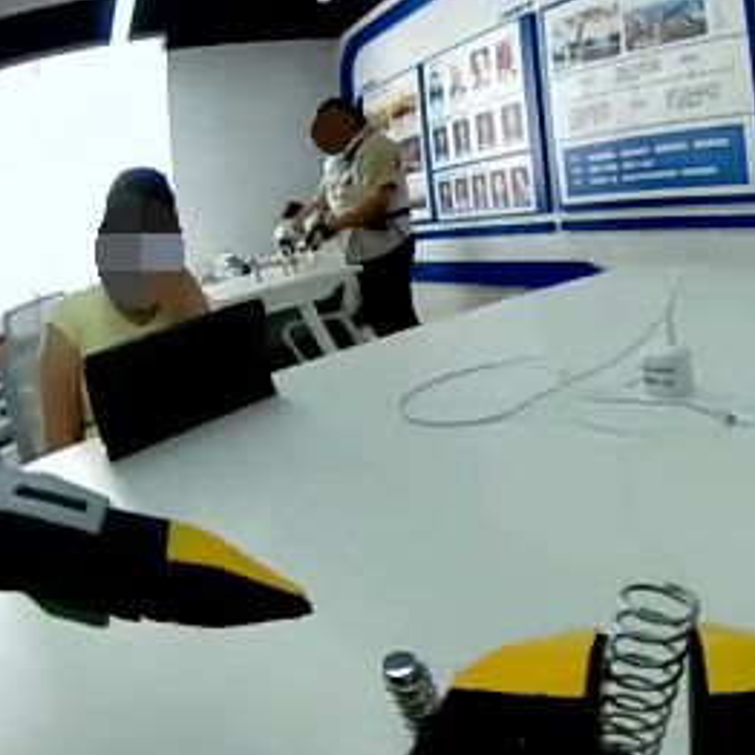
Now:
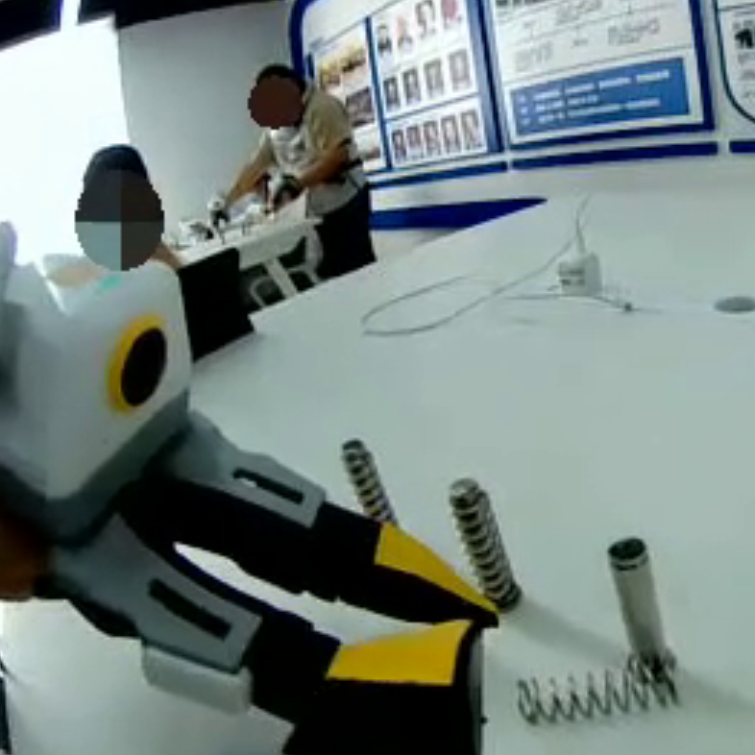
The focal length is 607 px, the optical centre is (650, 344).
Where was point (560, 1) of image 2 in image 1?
[618, 59]
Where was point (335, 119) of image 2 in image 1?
[385, 161]
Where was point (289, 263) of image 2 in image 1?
[325, 309]
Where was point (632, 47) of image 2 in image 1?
[692, 111]
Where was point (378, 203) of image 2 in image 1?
[422, 254]
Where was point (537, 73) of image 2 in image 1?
[592, 132]
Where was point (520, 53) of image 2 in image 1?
[575, 110]
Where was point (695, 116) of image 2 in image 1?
[754, 186]
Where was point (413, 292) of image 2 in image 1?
[464, 370]
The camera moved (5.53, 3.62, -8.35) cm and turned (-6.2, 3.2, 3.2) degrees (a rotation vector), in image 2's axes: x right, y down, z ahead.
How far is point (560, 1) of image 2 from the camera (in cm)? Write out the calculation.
Match in image 1: (618, 59)
Lens distortion: too large to triangulate
Depth: about 244.2 cm
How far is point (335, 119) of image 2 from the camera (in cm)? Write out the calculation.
Match in image 1: (385, 161)
Lens distortion: too large to triangulate
Depth: about 219.5 cm
